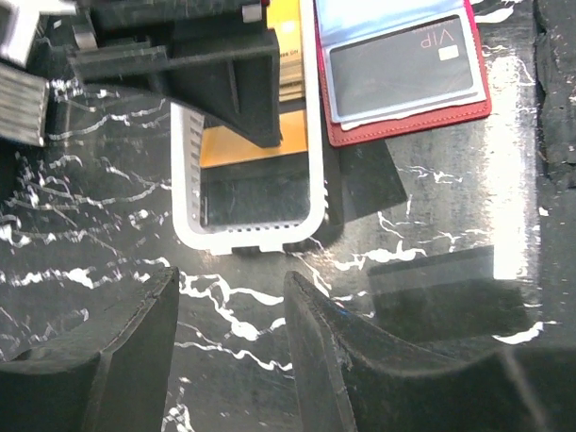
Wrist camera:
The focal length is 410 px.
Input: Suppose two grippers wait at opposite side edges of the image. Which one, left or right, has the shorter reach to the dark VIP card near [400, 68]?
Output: right
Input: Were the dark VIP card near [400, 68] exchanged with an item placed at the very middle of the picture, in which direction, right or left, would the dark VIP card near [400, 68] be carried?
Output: left
